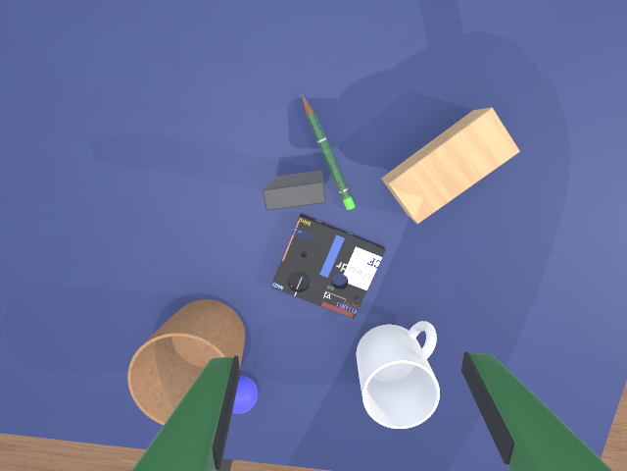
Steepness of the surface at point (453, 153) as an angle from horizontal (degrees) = 0°
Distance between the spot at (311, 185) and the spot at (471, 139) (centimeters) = 15.9 cm
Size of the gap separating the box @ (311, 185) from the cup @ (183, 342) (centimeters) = 13.3 cm
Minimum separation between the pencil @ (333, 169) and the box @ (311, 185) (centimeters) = 0.7 cm
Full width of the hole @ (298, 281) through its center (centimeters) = 2.4 cm
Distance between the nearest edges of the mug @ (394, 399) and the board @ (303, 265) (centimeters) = 2.7 cm
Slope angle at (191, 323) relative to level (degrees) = 86°
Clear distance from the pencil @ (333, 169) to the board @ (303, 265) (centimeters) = 2.3 cm
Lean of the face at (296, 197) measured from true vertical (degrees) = 90°
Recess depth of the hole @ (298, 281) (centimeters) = 0.8 cm
